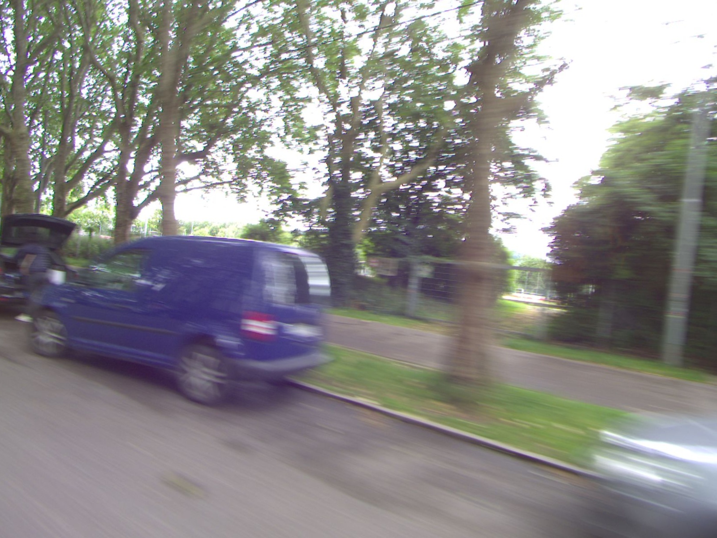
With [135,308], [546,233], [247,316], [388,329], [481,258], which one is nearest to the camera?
[247,316]

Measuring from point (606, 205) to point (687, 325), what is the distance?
3.68 meters

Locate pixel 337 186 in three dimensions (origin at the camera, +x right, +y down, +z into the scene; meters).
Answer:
(-0.76, -2.88, 16.10)

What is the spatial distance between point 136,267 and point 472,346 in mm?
4489

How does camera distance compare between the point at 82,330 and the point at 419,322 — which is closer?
the point at 82,330

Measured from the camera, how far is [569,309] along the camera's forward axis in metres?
13.1

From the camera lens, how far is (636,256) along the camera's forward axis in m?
12.5

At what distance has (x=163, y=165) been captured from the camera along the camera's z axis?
10058 mm

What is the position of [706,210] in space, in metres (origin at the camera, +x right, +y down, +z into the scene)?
(9.53, -1.55, 12.14)

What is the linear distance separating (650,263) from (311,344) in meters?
11.0

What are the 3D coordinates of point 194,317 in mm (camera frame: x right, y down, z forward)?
(-1826, 520, 4917)

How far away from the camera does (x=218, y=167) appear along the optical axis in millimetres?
28834

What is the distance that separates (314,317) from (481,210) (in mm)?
2684

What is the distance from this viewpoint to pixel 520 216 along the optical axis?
798 inches

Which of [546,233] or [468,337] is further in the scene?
[546,233]

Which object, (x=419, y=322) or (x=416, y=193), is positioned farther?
(x=416, y=193)

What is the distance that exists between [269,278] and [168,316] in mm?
1293

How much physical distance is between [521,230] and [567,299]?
26.0 feet

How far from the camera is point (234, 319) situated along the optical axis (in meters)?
4.75

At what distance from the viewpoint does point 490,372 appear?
614 cm

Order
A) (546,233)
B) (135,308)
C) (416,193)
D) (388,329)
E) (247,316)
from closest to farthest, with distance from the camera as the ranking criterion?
(247,316)
(135,308)
(388,329)
(546,233)
(416,193)

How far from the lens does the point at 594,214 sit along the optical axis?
13189 mm

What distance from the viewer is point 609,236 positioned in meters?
12.6
